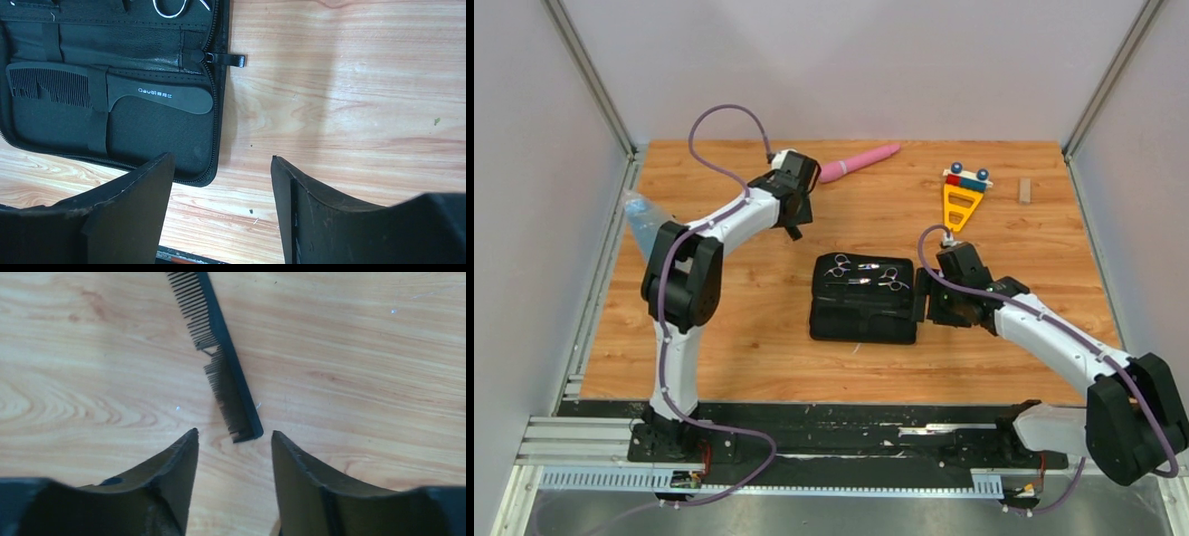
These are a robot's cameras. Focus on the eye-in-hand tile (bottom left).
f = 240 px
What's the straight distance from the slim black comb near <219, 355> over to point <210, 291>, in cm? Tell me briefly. Measured in 3D, the distance from the slim black comb near <219, 355> to point <210, 291> is 4.6 centimeters.
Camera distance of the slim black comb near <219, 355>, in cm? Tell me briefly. The slim black comb near <219, 355> sits 18.7 centimeters from the camera.
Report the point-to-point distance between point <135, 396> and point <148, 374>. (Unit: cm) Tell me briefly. Point <148, 374> lies at a distance from point <135, 396> of about 2.1 centimeters.
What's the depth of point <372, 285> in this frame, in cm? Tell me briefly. The camera sees point <372, 285> at a depth of 17.7 centimeters.
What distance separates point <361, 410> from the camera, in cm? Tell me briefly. The range from the camera to point <361, 410> is 19.4 centimeters.
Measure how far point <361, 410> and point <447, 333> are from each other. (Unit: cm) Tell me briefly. The distance from point <361, 410> to point <447, 333> is 8.6 centimeters.
